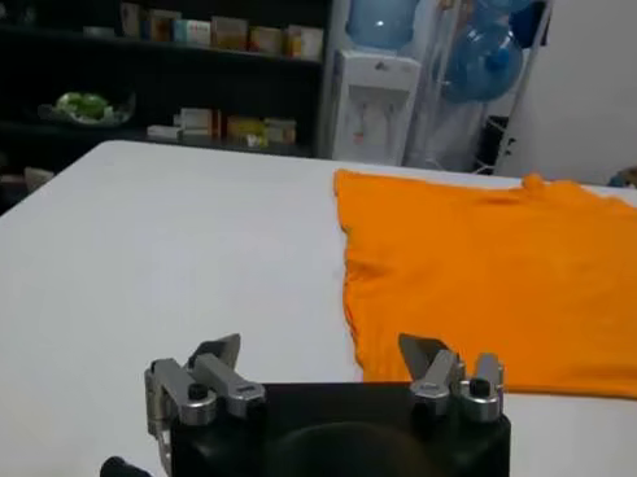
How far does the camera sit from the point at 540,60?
78.74 inches

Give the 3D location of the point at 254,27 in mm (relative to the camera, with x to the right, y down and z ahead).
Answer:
(-268, -886, 1786)

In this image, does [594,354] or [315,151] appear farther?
[315,151]

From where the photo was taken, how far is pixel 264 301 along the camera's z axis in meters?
0.393

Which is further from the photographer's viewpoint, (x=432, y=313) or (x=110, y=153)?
(x=110, y=153)

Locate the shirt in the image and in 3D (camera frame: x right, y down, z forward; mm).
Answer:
(535,278), at (241, 44, 480)

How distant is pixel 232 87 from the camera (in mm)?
1954

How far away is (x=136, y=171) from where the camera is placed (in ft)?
2.034

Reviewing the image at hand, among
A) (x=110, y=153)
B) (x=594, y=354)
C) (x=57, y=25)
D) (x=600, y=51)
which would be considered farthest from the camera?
(x=600, y=51)

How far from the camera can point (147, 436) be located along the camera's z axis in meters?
0.260

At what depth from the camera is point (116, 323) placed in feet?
1.131

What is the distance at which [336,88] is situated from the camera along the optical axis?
5.587 feet

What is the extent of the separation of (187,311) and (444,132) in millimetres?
1999

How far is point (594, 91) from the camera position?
6.821ft

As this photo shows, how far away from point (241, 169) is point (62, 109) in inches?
55.83

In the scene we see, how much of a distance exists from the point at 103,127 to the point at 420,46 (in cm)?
142.0

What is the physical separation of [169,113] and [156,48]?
1.242 ft

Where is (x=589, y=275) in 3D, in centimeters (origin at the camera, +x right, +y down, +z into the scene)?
(31.2, 4.3, 49.7)
